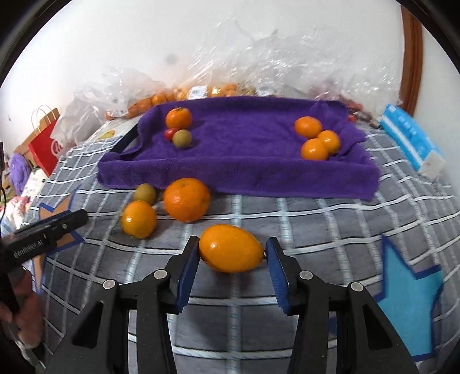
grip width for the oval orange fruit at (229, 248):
4 cm
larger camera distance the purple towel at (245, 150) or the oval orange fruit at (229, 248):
the purple towel
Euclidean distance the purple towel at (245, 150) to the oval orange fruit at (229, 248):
15 cm
